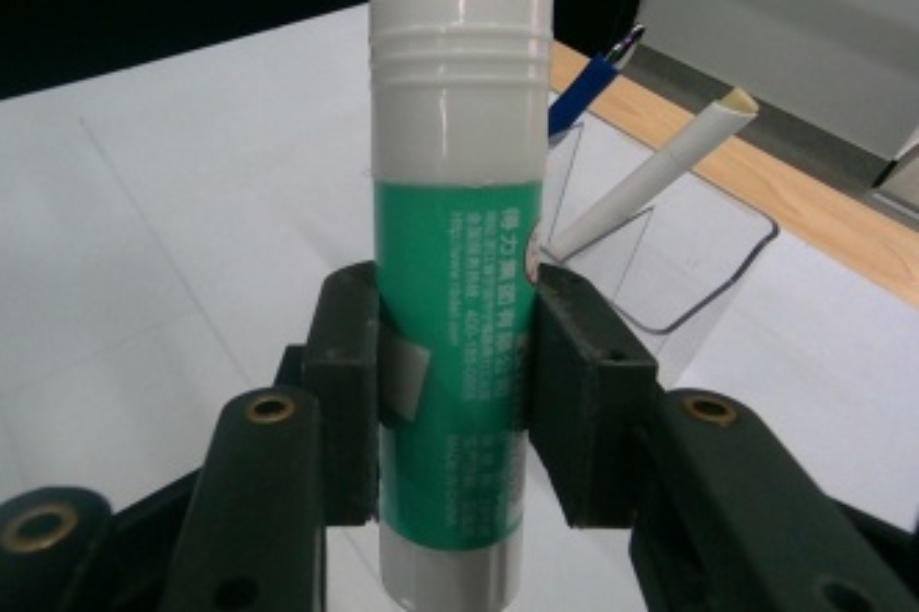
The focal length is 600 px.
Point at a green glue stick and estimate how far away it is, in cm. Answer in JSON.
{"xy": [460, 29], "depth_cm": 7.9}
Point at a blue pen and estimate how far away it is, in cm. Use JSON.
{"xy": [599, 70], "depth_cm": 22.3}
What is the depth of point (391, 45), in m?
0.082
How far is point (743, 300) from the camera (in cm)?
31.1
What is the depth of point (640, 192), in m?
0.218
